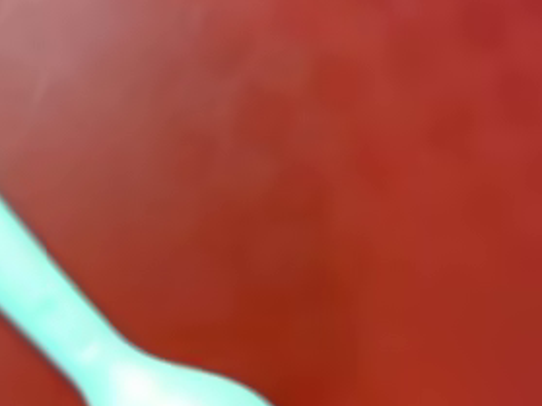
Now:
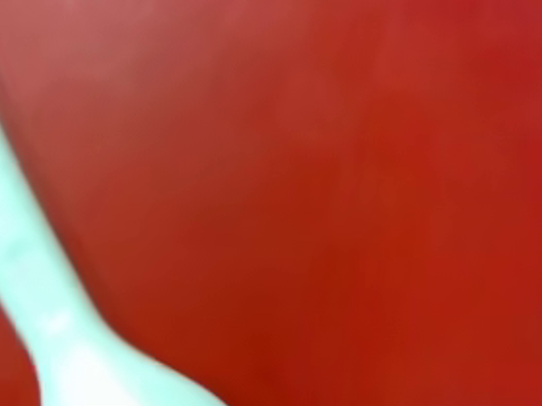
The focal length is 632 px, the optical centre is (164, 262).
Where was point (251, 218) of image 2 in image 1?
[224, 344]
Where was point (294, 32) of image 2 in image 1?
[260, 197]
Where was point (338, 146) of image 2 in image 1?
[292, 289]
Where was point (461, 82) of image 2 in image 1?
[384, 243]
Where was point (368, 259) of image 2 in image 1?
[313, 379]
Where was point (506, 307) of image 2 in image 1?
out of view
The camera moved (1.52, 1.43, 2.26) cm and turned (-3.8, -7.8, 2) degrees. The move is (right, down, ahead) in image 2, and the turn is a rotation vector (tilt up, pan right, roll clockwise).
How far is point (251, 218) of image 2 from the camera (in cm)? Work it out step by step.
Match in image 1: (224, 344)
Lens distortion: small
With the camera's turn undone = (224, 344) rotated by (3.8, 7.8, -2) degrees = (314, 299)
Parallax in y = 299 - 218 = 81 px
Pixels from centre = 299 - 262 = 37 px
Depth = (focal length · move down - pixels from centre · move ahead) / parallax = (632 · 1.43 - 37 · 2.26) / 81 = (903.76 - 83.62) / 81 = 820.14 / 81 = 10.1 cm
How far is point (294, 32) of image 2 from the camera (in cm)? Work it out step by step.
Match in image 1: (260, 197)
Lens distortion: small
With the camera's turn undone = (260, 197) rotated by (3.8, 7.8, -2) degrees = (349, 147)
Parallax in y = 147 - 32 = 115 px
Pixels from centre = 147 - 262 = -115 px
Depth = (focal length · move down - pixels from centre · move ahead) / parallax = (632 · 1.43 - (-115) · 2.26) / 115 = (903.76 - (-259.9)) / 115 = 1163.66 / 115 = 10.1 cm
